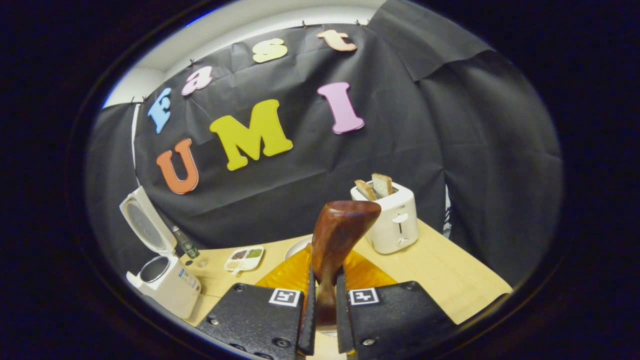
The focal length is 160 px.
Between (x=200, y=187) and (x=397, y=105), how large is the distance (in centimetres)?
117.2

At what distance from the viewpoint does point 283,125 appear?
0.70 metres

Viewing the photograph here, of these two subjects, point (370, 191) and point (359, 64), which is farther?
point (359, 64)

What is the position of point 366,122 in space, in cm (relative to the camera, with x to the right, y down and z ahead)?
(21.7, -34.1, 72.8)

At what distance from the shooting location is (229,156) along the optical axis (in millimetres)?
693

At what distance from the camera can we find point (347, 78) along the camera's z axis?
66.8 cm

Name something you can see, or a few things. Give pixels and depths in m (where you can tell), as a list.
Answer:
- brown wooden spoon (343,225): 0.079 m
- small condiment tray (243,257): 0.491 m
- white toaster (393,222): 0.322 m
- bottle (186,242)

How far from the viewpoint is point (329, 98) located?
690 mm

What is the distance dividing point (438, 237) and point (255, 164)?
80.3cm

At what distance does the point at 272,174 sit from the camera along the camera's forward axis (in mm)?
746

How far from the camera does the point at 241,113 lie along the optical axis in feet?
2.15

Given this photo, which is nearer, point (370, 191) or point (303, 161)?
point (370, 191)

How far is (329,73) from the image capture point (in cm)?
66.2

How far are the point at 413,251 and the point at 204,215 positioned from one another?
98.5cm

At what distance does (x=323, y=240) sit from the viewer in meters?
0.08

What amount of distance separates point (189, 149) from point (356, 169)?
92.2 cm

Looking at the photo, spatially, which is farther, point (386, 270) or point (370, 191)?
point (370, 191)

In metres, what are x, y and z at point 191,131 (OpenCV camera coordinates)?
(-0.730, -0.326, 0.615)
